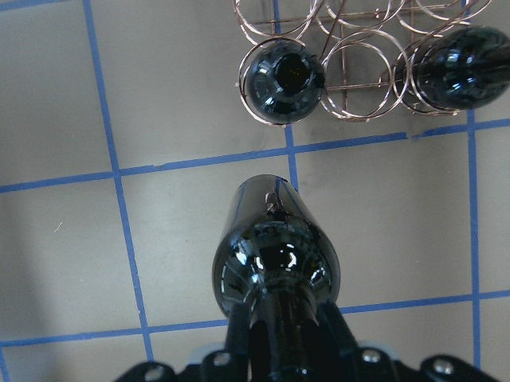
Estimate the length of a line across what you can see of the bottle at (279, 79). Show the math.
Physical span ~ 6.7 cm
Edges: (253, 59), (314, 106)
Span in pixels = sqrt((314 - 253)**2 + (106 - 59)**2) = 77 px
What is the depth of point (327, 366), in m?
0.119
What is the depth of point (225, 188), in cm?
51.3
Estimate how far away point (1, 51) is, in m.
0.495
